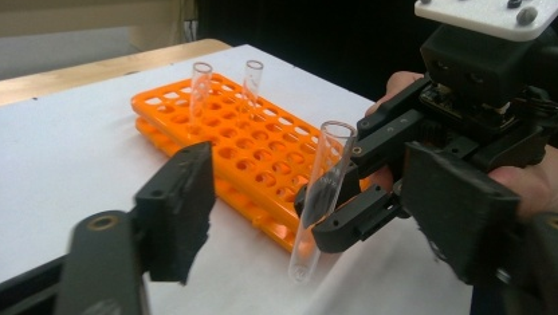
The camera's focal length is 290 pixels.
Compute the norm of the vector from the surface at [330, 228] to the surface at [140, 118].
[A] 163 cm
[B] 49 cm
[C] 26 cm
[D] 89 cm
[C] 26 cm
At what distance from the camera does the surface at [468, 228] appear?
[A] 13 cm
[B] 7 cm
[B] 7 cm
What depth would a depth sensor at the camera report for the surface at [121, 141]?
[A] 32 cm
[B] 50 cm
[A] 32 cm
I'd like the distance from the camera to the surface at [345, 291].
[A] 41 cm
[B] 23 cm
[B] 23 cm
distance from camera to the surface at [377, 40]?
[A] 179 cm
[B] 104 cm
[B] 104 cm
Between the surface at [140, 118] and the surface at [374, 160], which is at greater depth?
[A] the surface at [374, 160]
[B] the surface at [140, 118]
[B] the surface at [140, 118]
